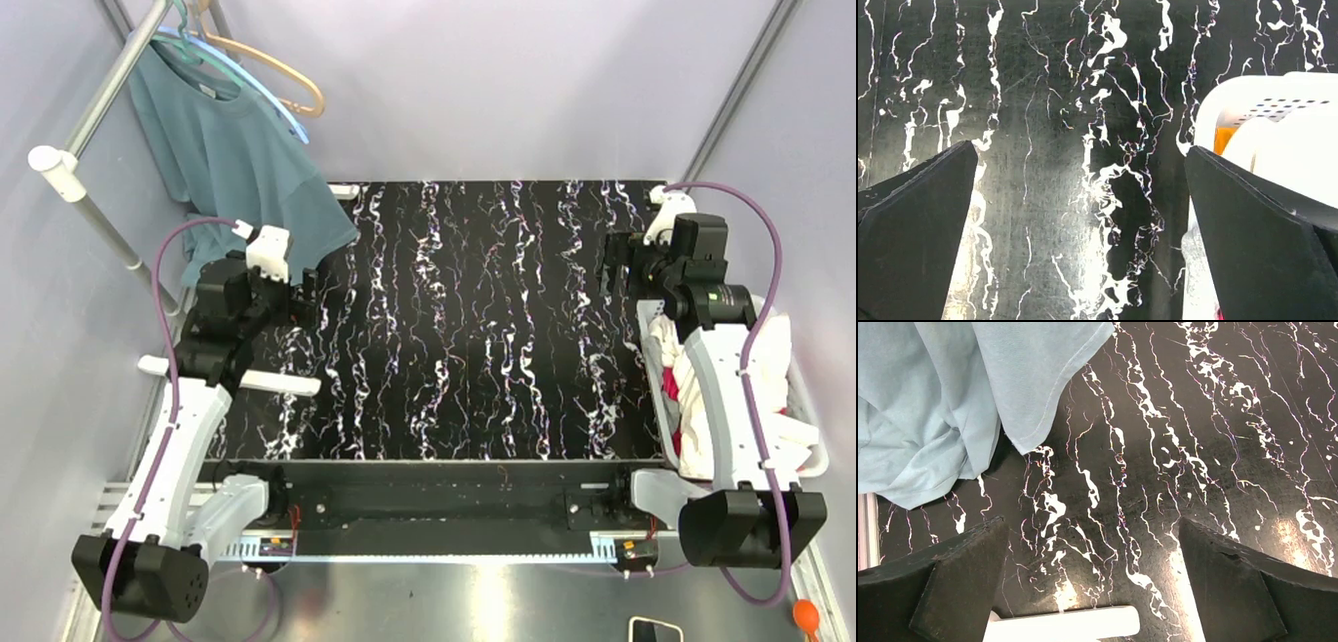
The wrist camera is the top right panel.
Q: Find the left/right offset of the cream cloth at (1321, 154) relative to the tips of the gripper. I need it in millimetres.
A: right 175 mm
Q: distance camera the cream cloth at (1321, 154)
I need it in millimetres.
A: about 272 mm
